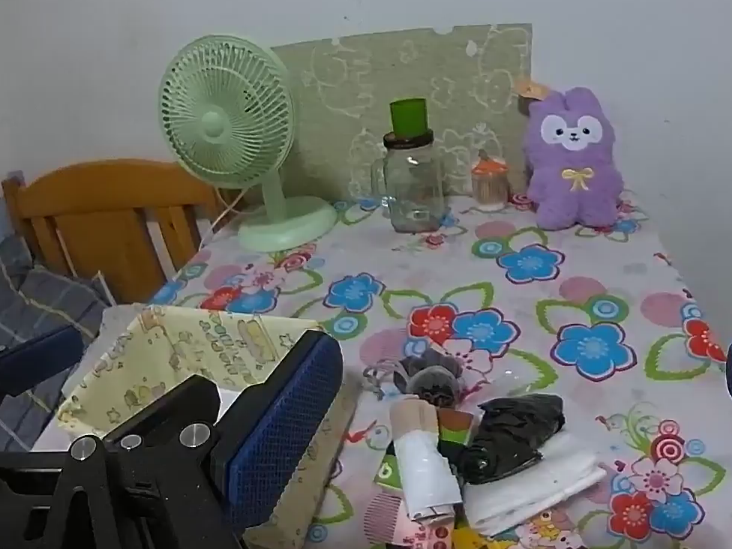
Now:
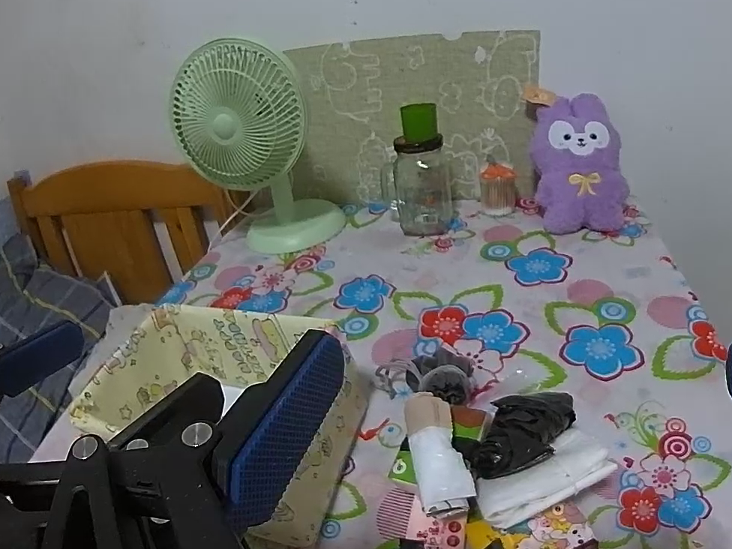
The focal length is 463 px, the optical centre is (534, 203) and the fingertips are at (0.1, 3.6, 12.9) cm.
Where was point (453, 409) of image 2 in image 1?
[440, 412]
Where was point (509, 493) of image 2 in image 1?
[496, 500]
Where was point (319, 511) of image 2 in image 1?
[306, 516]
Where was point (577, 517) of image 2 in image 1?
[565, 523]
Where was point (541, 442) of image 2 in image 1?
[529, 447]
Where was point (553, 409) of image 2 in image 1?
[542, 412]
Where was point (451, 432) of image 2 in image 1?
[436, 436]
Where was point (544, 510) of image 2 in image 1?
[532, 516]
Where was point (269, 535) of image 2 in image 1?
[257, 540]
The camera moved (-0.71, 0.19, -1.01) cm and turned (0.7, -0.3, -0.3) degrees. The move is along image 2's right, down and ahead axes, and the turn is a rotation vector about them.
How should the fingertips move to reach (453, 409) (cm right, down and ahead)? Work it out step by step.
Match in image 1: (440, 412)
Lens distortion: too large to triangulate
Estimated depth ≈ 30.8 cm
Right of the camera ≈ -5.8 cm
Down from the camera ≈ 14.9 cm
From the fingertips = (right, down, depth) − fingertips = (-5.8, 14.9, 30.8) − (0.1, 3.6, 12.9) = (-5.9, 11.3, 17.9) cm
Between the fingers? no
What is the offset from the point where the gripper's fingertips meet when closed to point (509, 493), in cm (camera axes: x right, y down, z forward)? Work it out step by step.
Match in image 1: (496, 500)
Lens distortion: too large to triangulate
Estimated depth ≈ 23.9 cm
Right of the camera ≈ -1.5 cm
Down from the camera ≈ 17.5 cm
From the fingertips = (right, down, depth) − fingertips = (-1.5, 17.5, 23.9) − (0.1, 3.6, 12.9) = (-1.6, 13.9, 11.0) cm
Between the fingers? no
